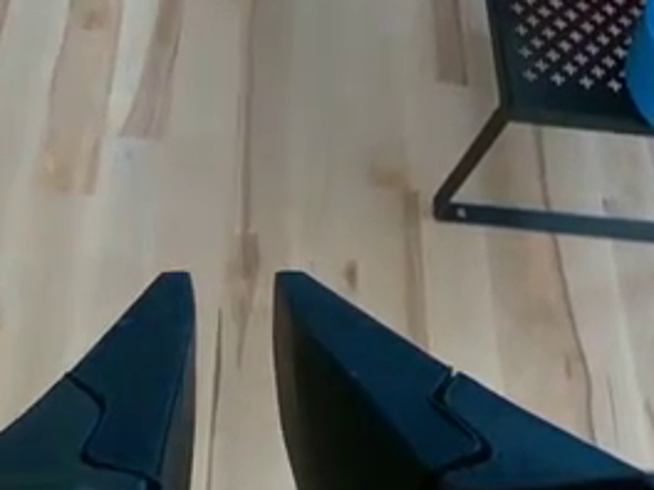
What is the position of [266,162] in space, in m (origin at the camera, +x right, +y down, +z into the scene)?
(-0.043, -0.058, 0.559)

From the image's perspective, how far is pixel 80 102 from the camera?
544 mm

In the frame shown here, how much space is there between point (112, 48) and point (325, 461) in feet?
1.751

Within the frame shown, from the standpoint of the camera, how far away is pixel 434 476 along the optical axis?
0.065m

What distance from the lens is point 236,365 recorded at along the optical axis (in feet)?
1.619

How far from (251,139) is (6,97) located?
0.175m

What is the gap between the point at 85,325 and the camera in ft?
1.574

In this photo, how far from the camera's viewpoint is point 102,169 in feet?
1.726

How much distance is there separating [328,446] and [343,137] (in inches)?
19.86

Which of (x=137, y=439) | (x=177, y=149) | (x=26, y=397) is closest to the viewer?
(x=137, y=439)

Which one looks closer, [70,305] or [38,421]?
[38,421]

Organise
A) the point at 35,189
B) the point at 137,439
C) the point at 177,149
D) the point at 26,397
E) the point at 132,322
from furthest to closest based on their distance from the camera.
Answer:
1. the point at 177,149
2. the point at 35,189
3. the point at 26,397
4. the point at 132,322
5. the point at 137,439

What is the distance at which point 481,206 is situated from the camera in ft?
1.907

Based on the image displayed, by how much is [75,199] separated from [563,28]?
0.314 meters

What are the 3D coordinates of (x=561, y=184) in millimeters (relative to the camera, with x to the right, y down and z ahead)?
(160, -44, 607)

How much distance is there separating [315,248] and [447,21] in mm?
234

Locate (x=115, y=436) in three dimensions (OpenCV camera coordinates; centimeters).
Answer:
(-1.7, 1.5, 6.3)

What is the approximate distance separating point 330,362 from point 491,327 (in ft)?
1.553

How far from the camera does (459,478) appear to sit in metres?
0.063

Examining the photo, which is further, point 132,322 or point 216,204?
point 216,204

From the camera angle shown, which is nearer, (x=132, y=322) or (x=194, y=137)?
(x=132, y=322)

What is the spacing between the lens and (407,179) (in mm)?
579

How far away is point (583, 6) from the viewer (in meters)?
0.496
